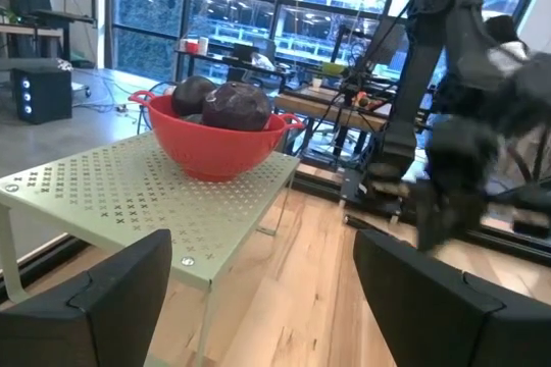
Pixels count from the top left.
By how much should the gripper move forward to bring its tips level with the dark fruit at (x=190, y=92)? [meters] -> 0.286
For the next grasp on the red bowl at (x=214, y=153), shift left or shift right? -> left
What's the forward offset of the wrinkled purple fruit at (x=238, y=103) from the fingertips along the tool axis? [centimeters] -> 20.7
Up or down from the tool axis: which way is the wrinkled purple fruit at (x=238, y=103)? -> up
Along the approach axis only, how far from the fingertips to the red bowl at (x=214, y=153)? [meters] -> 0.209
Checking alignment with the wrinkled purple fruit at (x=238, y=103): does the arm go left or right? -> left
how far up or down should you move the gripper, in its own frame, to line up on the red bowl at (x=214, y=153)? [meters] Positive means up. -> -0.022
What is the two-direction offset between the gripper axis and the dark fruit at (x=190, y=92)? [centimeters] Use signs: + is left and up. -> (6.6, 2.9)
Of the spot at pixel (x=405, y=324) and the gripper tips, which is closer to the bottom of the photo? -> the spot at pixel (x=405, y=324)
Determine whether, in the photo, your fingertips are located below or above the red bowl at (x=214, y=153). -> below
